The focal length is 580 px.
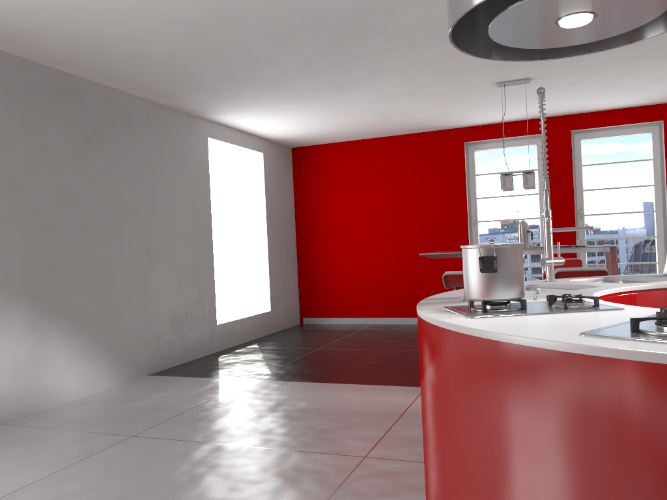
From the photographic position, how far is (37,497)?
270 centimetres

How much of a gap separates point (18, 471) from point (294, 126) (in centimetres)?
496

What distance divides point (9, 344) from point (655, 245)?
681cm

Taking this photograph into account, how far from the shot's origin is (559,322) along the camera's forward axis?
145cm

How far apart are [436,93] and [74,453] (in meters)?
4.49

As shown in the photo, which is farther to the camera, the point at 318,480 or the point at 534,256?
the point at 534,256

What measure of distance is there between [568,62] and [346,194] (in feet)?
12.5

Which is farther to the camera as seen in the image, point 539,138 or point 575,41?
point 539,138

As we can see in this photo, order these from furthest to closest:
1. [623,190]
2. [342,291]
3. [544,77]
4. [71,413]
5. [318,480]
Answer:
[342,291] → [623,190] → [544,77] → [71,413] → [318,480]

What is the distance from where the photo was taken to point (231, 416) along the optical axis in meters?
3.87

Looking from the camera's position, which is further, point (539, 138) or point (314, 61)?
point (539, 138)

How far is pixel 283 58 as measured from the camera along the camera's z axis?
454 cm

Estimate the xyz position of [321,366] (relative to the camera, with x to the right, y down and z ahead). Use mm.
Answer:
(-112, 1083, 5383)

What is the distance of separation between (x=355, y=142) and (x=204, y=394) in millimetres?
4670

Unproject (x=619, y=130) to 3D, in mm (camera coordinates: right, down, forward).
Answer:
(3476, -1455, 7031)

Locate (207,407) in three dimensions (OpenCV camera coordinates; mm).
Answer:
(-899, 1126, 4118)

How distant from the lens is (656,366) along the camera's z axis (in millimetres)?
1039

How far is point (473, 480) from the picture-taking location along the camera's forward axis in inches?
57.7

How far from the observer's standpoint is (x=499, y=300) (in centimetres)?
167

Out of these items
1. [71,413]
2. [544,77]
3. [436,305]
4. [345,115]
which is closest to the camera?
[436,305]

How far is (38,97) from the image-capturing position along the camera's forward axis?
14.2 ft

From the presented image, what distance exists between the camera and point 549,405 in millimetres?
1218

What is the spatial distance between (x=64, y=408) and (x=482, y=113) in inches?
210
